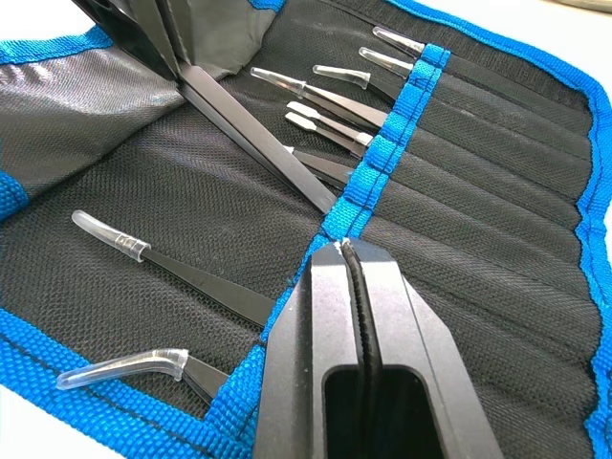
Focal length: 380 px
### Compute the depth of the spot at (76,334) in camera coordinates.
Close to 3.9 inches.

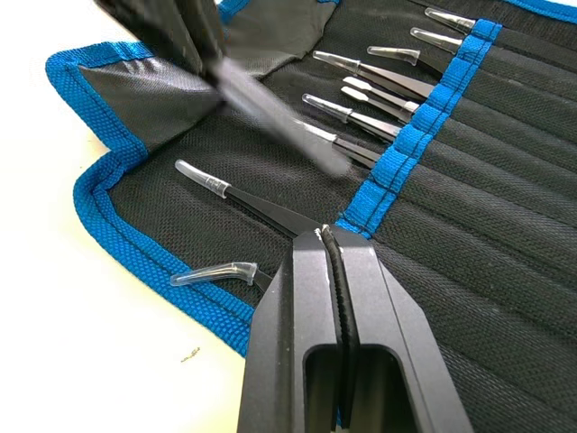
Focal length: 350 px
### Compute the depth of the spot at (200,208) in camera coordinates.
Close to 4.9 inches.

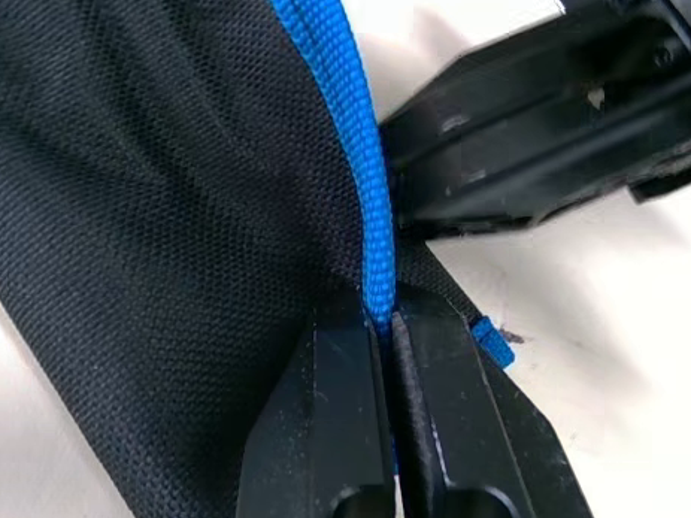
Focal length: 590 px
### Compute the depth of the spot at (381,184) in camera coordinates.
Close to 3.4 inches.

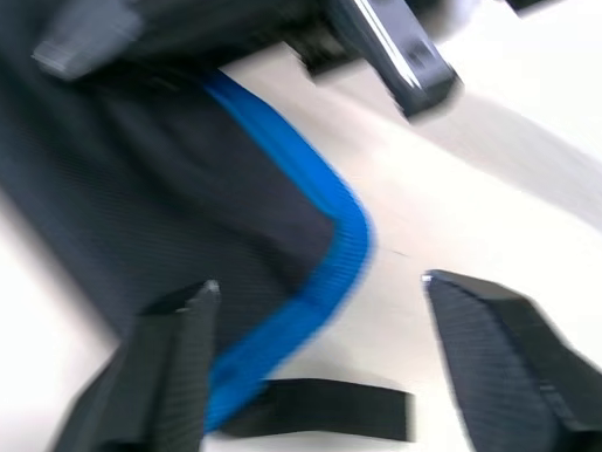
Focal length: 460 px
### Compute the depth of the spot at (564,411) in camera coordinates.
Close to 2.4 inches.

